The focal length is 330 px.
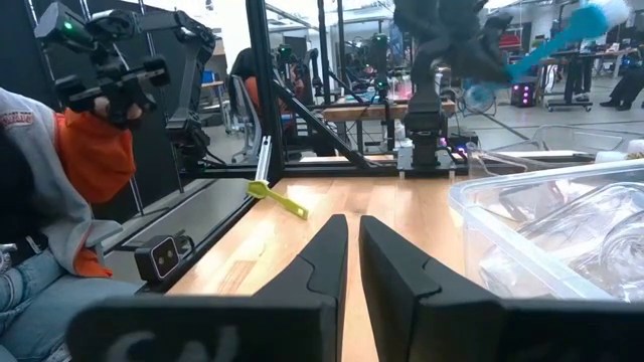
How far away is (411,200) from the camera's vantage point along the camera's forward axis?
2.131ft

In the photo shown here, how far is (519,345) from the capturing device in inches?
1.38

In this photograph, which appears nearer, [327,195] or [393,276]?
[393,276]

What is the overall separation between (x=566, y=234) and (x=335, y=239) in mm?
277

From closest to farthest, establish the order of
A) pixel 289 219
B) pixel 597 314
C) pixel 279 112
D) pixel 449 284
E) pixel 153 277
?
1. pixel 597 314
2. pixel 449 284
3. pixel 153 277
4. pixel 289 219
5. pixel 279 112

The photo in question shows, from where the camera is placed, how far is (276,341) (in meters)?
0.04

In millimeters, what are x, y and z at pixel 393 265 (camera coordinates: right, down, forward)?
(16, 19, 73)

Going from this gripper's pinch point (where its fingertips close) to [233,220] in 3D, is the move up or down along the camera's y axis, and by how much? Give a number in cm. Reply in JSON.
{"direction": "down", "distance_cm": 5.9}

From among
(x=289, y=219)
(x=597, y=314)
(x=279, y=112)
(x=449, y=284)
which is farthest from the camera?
(x=279, y=112)

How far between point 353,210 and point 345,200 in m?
0.06

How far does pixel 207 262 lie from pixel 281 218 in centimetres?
17.6

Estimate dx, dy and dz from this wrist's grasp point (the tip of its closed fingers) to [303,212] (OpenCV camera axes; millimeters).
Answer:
(-47, 42, 512)

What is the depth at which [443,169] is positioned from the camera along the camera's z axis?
73.3cm

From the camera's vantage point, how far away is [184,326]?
0.04 metres

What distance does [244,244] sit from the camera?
0.53 meters

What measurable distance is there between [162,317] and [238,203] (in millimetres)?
709

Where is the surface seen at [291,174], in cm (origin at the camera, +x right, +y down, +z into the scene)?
(-8.4, -1.7, 89.0)

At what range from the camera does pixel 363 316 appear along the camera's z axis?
1.167ft

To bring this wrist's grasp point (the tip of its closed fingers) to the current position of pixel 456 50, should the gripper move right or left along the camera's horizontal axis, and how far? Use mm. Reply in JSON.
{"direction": "right", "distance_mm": 181}

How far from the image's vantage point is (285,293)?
2.37 inches

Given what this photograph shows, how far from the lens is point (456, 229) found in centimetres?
52.0

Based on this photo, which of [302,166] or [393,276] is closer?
[393,276]

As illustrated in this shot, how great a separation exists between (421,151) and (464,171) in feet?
0.34

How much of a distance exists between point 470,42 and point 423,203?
298 mm

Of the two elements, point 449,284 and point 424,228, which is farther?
point 424,228

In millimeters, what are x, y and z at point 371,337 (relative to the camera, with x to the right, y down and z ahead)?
(50, 158, 328)

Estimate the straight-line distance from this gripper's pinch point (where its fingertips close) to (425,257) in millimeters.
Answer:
37
